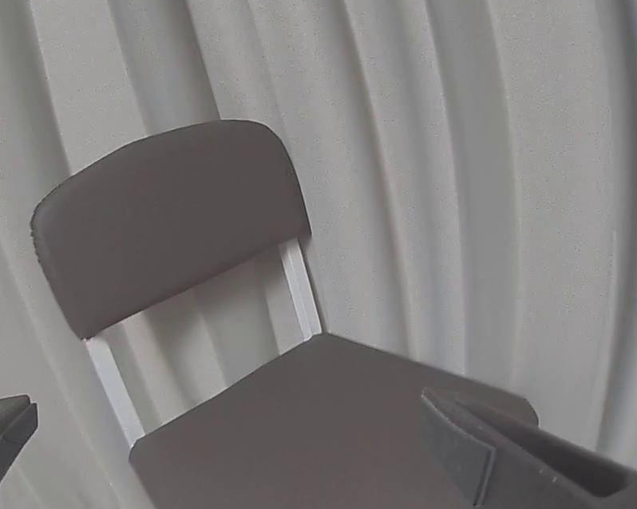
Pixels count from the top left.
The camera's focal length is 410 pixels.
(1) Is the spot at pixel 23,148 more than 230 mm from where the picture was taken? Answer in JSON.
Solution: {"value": true}
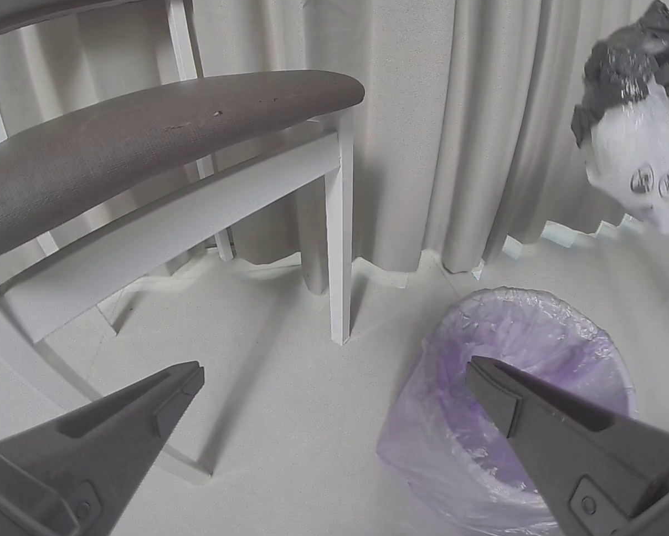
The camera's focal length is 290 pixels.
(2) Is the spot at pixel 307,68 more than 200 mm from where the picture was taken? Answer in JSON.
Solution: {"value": true}
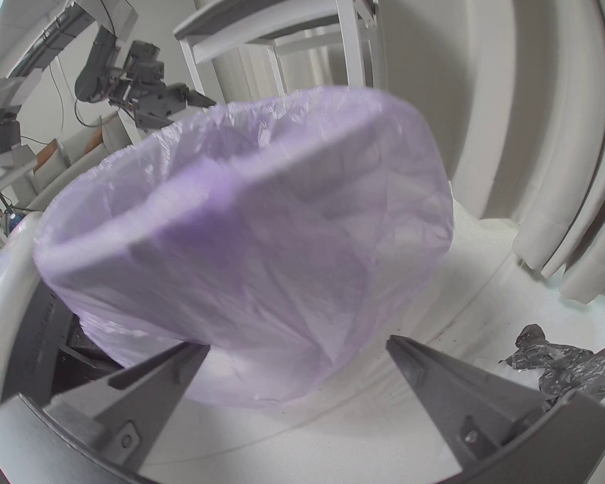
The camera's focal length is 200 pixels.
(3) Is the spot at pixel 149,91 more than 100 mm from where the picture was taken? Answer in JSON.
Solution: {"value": true}
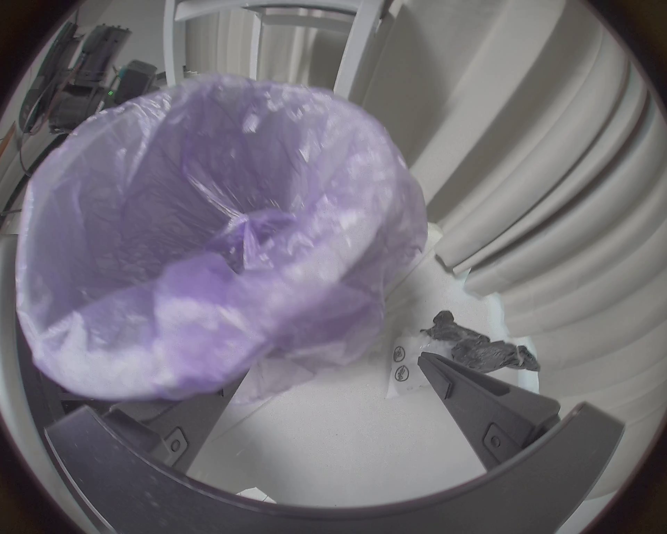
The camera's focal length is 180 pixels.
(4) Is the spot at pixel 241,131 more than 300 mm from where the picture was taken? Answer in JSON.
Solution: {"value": false}
